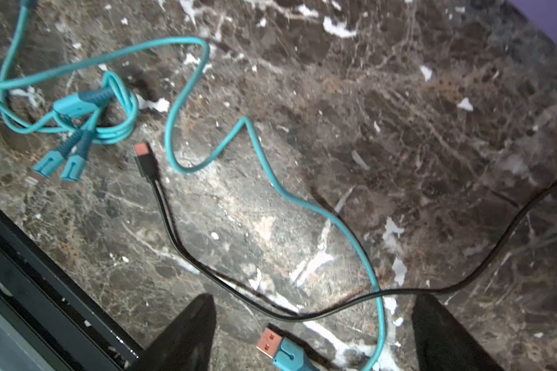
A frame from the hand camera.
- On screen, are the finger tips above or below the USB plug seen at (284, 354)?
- Above.
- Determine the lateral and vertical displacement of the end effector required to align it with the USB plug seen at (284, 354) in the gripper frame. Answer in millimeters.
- 17 millimeters left, 90 millimeters down.
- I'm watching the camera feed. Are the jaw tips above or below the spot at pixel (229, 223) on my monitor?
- Below.
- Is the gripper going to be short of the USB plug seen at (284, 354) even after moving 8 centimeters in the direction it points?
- No.
